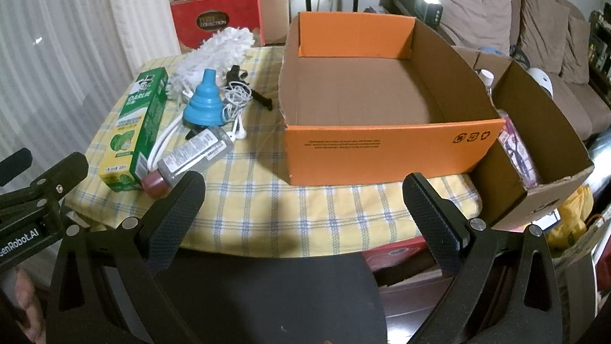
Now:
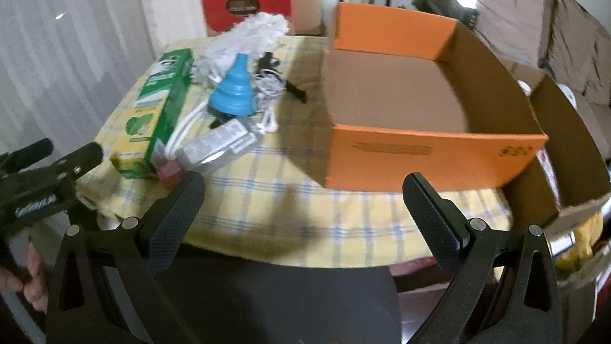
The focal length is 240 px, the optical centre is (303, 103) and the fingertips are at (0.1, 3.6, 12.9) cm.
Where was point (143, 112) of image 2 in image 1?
[125, 129]
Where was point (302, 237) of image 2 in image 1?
[272, 230]
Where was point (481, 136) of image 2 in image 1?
[436, 125]
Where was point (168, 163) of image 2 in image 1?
[150, 174]
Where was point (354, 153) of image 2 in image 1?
[312, 151]
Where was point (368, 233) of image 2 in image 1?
[333, 223]
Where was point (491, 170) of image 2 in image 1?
[453, 157]
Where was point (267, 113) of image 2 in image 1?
[236, 121]
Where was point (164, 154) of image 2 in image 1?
[146, 166]
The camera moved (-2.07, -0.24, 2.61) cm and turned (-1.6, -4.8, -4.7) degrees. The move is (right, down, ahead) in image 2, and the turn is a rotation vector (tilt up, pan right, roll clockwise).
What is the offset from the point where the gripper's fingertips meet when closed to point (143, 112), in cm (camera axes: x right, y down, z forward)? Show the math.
In image 1: (125, 129)
Lens distortion: too large to triangulate
Depth: about 25.1 cm
Right of the camera: about -20.1 cm
Down from the camera: about 1.1 cm
Offset = (right, down, depth) - fingertips = (-20.1, 1.1, 25.1) - (0.1, 3.6, 12.9) = (-20.2, -2.5, 12.2) cm
Is that point where the fingertips would close? no
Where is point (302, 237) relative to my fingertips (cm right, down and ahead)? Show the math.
In image 1: (272, 230)
Lens distortion: too large to triangulate
Depth: about 18.9 cm
Right of the camera: about -0.2 cm
Down from the camera: about 11.9 cm
Offset = (right, down, depth) - fingertips = (-0.2, 11.9, 18.9) - (0.1, 3.6, 12.9) = (-0.3, 8.3, 6.0) cm
Is that point where the fingertips would close? no
